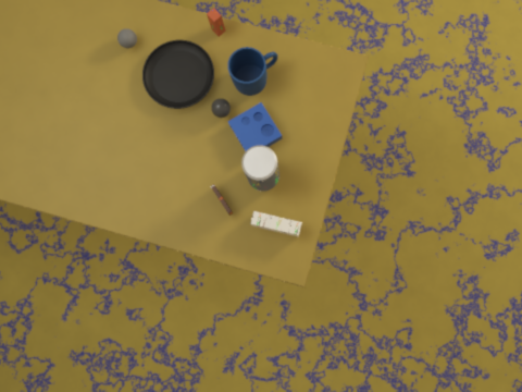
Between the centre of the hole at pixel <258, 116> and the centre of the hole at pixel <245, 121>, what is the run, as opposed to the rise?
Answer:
Approximately 27 millimetres.
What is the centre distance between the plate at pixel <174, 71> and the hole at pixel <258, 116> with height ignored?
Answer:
Approximately 195 millimetres.
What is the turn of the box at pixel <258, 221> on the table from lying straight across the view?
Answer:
Approximately 14 degrees.
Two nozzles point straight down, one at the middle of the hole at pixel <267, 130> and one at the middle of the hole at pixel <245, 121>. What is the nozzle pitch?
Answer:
Approximately 49 millimetres.
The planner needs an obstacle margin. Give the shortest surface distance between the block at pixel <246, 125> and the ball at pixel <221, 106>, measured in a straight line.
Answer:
Approximately 14 millimetres.
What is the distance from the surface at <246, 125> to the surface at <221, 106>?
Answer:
Approximately 64 millimetres.
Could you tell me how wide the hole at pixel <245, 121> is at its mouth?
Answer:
Approximately 18 millimetres.
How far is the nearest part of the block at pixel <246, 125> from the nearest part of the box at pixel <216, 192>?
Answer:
Approximately 90 millimetres.
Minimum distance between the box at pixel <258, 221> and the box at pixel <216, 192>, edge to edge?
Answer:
Approximately 43 millimetres.
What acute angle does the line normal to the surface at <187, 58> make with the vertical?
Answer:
Approximately 1 degree.
